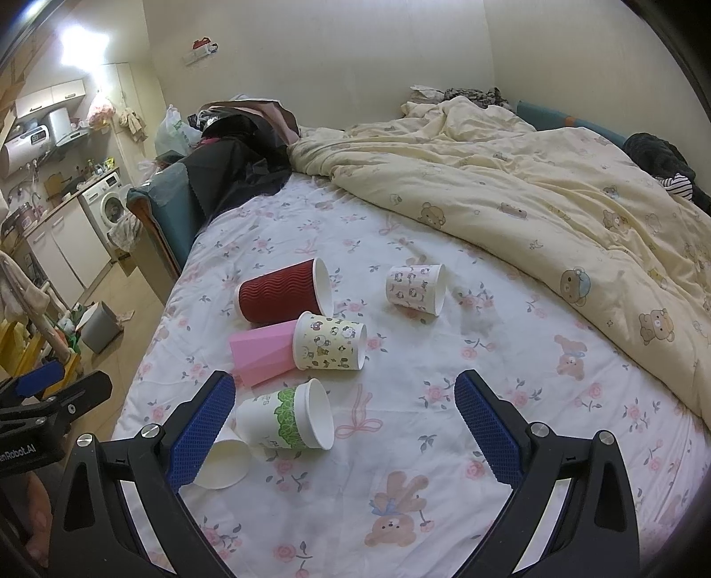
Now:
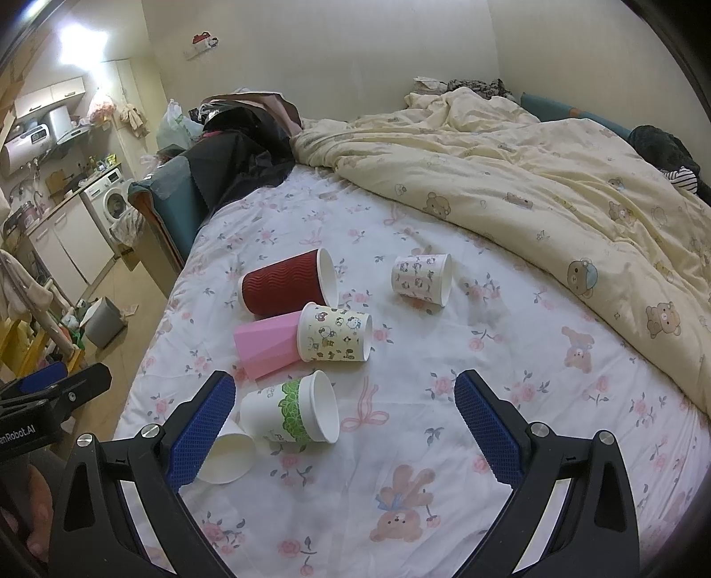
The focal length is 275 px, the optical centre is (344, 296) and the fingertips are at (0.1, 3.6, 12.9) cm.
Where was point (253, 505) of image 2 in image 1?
[249, 510]
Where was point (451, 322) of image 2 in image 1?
[445, 331]
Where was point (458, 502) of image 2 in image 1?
[451, 507]
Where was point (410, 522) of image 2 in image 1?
[404, 527]
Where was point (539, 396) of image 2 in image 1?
[531, 403]
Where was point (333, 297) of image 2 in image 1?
[328, 306]
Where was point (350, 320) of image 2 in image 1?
[345, 329]
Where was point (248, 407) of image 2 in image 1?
[243, 414]
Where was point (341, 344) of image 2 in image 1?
[336, 353]
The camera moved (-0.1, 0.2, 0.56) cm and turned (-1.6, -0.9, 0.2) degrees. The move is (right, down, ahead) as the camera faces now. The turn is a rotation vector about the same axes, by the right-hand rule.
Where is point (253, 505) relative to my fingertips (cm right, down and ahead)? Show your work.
Match in image 1: (249, 510)
Lens distortion: too large to triangulate
Estimated depth ≈ 20.0 cm
Right of the camera ≈ -8.9 cm
Down from the camera ≈ 20.5 cm
From the fingertips = (right, down, depth) - fingertips = (-8.9, 20.5, 20.0) - (0.1, 3.6, 12.9) = (-9.0, 16.9, 7.1) cm
Between the fingers? no
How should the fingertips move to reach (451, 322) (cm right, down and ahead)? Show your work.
Match in image 1: (445, 331)
Lens distortion: small
With the camera's turn undone = (445, 331) rotated by (1.6, 0.9, -0.2) degrees = (450, 323)
Parallax in x = 450 - 451 = -1 px, too small to triangulate
Estimated depth ≈ 33.2 cm
Right of the camera ≈ 13.7 cm
Down from the camera ≈ 3.3 cm
From the fingertips = (right, down, depth) - fingertips = (13.7, 3.3, 33.2) - (0.1, 3.6, 12.9) = (13.6, -0.3, 20.3) cm
Between the fingers? no
